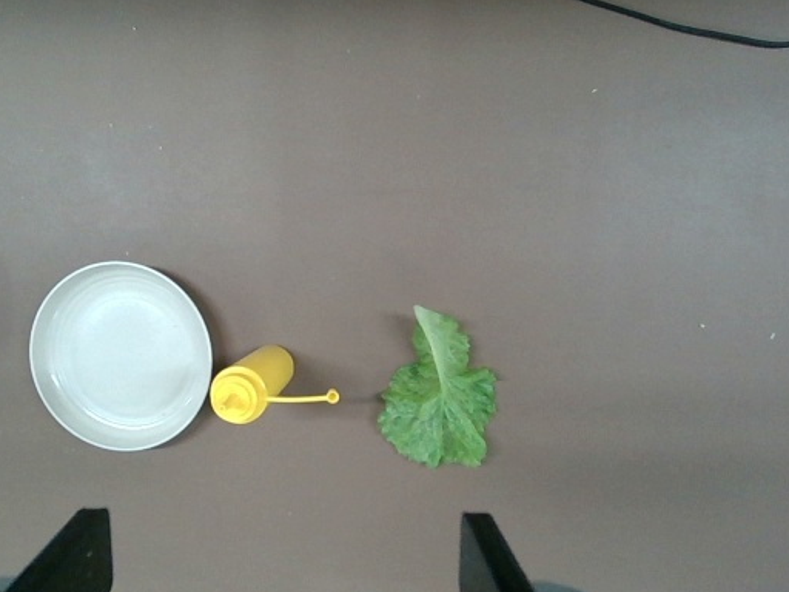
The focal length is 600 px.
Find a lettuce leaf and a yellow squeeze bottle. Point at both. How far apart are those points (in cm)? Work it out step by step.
Lettuce leaf: at (435, 418), depth ≈ 59.3 cm
Yellow squeeze bottle: at (250, 384), depth ≈ 47.4 cm
Difference in the image plane ≈ 17.5 cm
Depth difference = 59.3 - 47.4 = 11.9 cm
Total distance = sqrt(difference in the image plane^2 + depth difference^2) = sqrt(17.5^2 + 11.9^2) = 21.2 cm
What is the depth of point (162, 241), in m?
0.62
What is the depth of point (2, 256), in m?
0.65
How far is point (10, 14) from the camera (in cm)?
62.0
